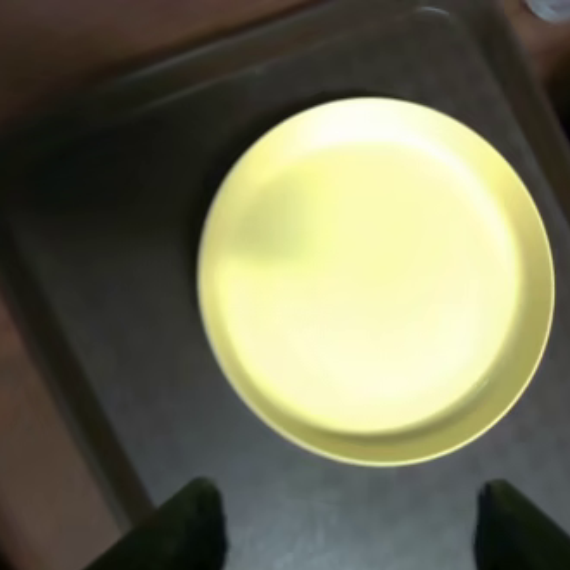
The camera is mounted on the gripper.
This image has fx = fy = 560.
Compared with panning right, does panning the camera left carry less or more chance of the black tray seen at (90, 187) blocking the middle of the view? More
The black tray seen at (90, 187) never gets reached by a sideways scan starting at the image centre if the scan goes which way, left or right? Right
